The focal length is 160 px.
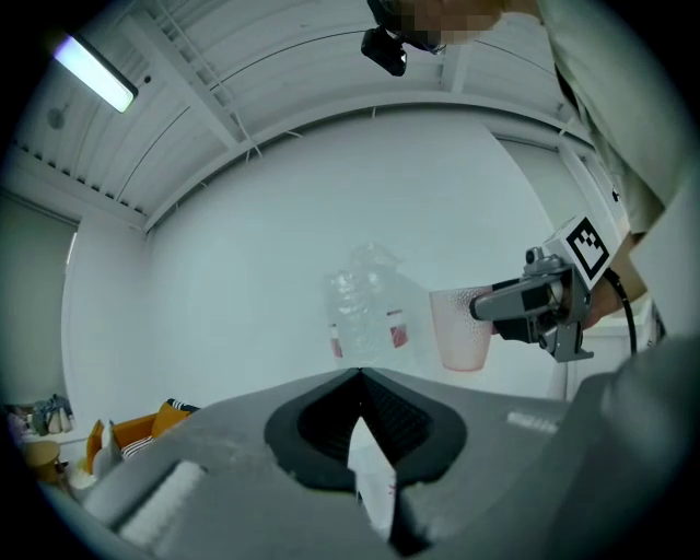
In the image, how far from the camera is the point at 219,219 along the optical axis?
1049 mm

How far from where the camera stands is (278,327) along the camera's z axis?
81.2cm

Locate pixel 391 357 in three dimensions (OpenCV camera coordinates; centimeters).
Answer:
(10.8, 20.5, 42.3)

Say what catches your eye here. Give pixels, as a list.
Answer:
- cup [463, 327]

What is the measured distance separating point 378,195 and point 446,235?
0.419 meters

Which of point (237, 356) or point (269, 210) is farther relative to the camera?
point (269, 210)

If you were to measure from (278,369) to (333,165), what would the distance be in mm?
1256

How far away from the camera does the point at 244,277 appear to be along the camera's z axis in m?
0.905

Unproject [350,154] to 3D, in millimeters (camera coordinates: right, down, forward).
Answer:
(-6, -844, 928)

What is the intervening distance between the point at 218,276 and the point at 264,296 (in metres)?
0.446

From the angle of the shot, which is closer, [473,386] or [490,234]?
[473,386]

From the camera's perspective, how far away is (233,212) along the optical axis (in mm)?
1028

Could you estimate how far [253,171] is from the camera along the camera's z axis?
1.079 m

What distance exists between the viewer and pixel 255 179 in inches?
41.36

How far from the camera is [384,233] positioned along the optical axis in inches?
31.32

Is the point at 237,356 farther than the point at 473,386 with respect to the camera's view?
Yes

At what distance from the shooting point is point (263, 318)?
836mm

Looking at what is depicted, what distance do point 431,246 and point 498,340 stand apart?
0.564m
